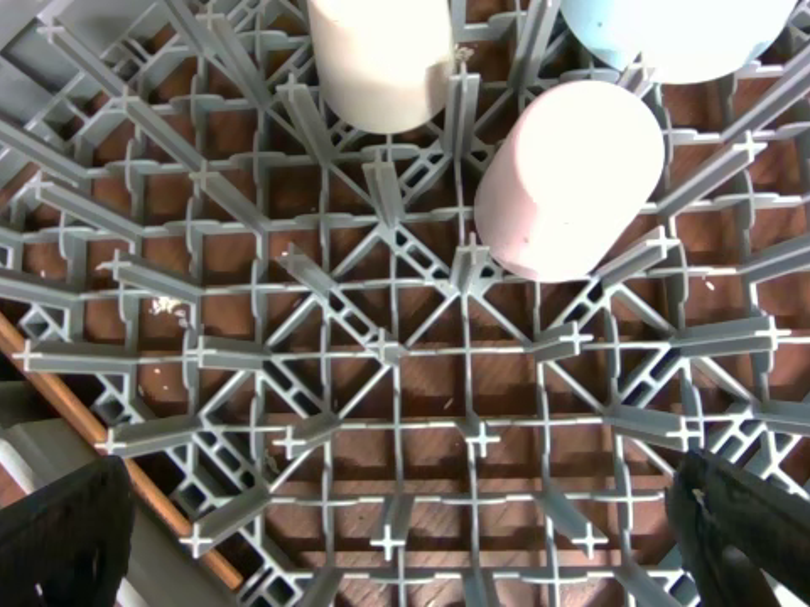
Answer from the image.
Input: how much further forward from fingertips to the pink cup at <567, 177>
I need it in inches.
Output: Roughly 5.2 in.
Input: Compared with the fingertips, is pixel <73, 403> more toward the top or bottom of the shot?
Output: Top.
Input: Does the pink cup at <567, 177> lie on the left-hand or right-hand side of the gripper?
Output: Right.
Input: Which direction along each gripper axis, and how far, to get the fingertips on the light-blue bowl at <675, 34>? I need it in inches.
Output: Right by 5.0 in, then up by 3.1 in, then forward by 8.0 in.
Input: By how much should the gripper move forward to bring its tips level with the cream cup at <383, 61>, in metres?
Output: Roughly 0.194 m.
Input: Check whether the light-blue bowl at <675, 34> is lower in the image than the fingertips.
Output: No.
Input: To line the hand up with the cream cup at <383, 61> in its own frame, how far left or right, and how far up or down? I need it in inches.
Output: Left by 0.2 in, then up by 2.7 in.
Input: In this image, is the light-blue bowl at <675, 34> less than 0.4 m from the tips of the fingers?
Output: Yes.
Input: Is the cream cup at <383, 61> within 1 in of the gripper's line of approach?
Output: No.
